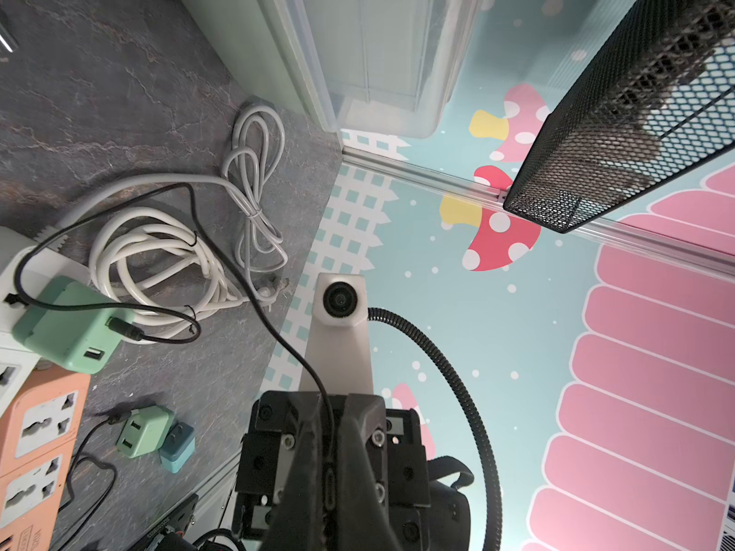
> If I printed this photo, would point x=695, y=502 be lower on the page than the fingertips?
yes
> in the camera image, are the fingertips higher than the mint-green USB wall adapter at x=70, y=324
no
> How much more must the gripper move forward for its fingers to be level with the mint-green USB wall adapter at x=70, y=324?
7.9 centimeters
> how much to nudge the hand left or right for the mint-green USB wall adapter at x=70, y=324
left by 14.6 centimeters
